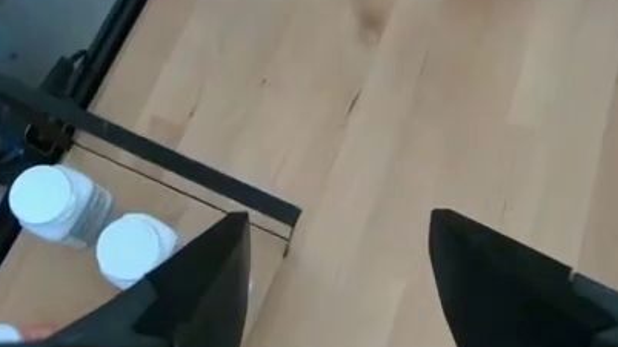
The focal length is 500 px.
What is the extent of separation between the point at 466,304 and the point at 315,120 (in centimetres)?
39.7

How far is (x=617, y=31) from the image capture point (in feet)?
1.728

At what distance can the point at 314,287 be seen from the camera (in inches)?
17.29

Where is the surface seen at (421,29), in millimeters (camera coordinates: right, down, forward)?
(116, -148, 513)

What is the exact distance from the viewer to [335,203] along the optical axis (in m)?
0.460

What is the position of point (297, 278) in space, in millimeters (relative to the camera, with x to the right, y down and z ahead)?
(-11, 91, 440)

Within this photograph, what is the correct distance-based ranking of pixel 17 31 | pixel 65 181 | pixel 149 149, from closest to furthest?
pixel 149 149 → pixel 65 181 → pixel 17 31

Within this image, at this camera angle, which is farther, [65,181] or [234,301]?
[65,181]

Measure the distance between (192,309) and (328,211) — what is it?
0.390 m

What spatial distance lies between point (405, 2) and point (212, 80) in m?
0.217

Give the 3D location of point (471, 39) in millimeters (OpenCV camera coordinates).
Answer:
(166, -138, 514)

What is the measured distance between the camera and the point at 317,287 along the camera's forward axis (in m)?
0.439

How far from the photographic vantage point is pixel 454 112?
1.610 ft

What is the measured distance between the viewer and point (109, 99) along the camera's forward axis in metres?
0.473

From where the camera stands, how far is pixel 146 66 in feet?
1.588

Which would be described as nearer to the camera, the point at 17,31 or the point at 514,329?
the point at 514,329

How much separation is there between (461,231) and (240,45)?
0.435 m

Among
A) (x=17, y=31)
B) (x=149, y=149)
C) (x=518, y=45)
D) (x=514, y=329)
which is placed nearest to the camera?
(x=514, y=329)

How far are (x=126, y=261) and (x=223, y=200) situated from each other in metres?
0.149

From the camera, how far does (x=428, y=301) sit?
442 millimetres

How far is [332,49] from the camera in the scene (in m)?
0.501

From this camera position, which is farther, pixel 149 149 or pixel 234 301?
pixel 149 149

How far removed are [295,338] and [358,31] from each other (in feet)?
0.991
